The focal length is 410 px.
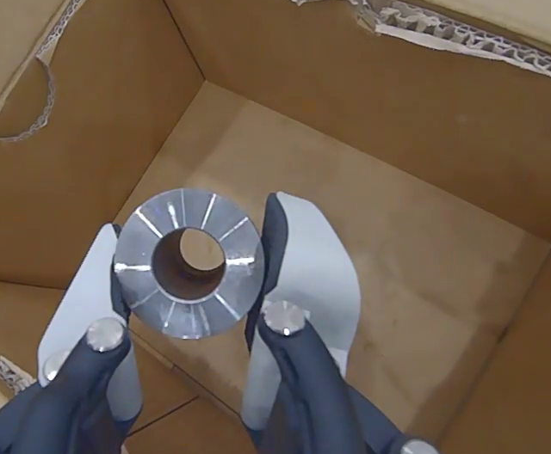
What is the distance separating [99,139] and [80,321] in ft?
0.727

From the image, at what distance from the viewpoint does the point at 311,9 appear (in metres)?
0.201

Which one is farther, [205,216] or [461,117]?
[461,117]

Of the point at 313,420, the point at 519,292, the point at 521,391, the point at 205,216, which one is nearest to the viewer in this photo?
the point at 313,420

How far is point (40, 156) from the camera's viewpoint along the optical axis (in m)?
0.238

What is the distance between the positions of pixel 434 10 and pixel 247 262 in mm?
143

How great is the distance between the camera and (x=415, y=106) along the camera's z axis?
0.231 m

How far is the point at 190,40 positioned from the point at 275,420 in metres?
0.288

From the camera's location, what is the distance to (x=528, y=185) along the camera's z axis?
24.0 centimetres

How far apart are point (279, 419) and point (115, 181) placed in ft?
0.907

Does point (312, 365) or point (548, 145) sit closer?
point (312, 365)

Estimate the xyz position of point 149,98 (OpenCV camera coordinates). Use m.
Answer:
(-0.096, -0.095, 0.304)

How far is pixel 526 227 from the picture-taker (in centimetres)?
29.3

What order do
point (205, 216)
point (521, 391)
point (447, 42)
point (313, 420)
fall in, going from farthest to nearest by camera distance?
point (521, 391) > point (447, 42) > point (205, 216) > point (313, 420)

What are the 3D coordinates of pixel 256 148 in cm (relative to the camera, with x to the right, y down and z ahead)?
(-1.7, -6.1, 34.2)

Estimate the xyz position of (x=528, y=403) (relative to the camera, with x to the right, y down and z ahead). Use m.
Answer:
(0.120, 0.086, 0.217)

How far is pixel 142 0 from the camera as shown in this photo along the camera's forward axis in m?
0.245

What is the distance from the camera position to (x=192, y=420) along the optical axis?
257 mm

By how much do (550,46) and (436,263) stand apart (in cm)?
17.1

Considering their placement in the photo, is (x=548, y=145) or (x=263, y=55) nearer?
(x=548, y=145)

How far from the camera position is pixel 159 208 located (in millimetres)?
103

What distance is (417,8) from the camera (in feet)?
0.584

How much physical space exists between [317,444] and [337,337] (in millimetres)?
25
